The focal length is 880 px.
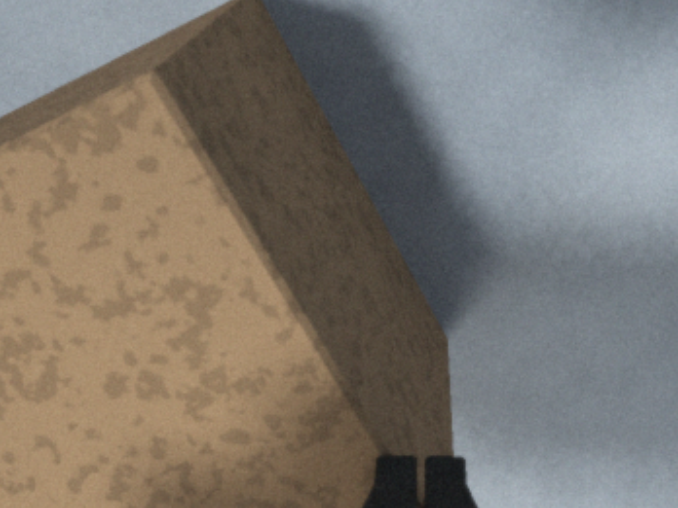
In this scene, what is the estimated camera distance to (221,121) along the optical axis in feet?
0.324

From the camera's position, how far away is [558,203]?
14.9 centimetres

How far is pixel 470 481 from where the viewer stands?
17.6 cm

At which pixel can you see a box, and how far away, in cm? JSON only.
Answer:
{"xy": [127, 359], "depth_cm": 10.1}

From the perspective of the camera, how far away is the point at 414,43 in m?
0.140

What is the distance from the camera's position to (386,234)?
0.495 feet

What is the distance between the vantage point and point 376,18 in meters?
0.139

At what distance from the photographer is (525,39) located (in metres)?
0.138
